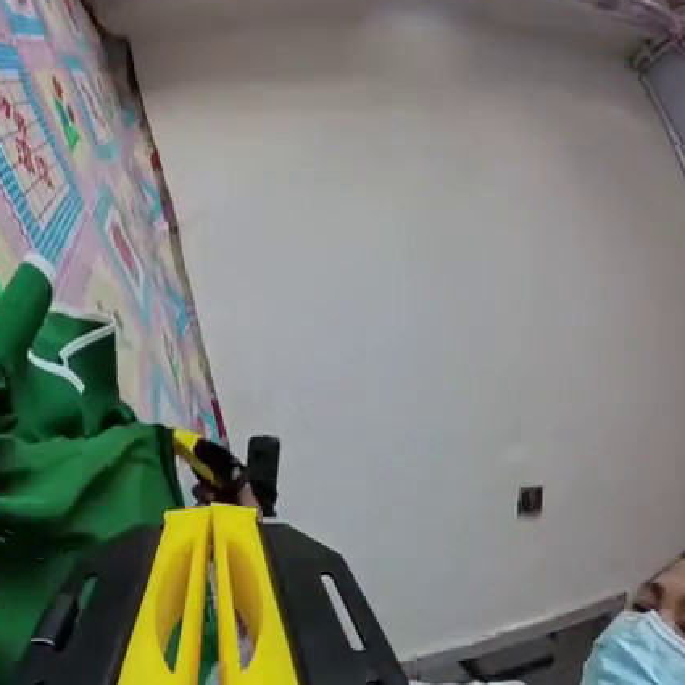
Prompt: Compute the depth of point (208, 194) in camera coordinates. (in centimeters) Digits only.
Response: 146.9

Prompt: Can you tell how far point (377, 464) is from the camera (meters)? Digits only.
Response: 1.473

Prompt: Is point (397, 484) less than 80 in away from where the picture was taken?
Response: Yes

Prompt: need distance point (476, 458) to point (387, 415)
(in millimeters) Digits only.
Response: 353

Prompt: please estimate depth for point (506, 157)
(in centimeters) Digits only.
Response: 166.8

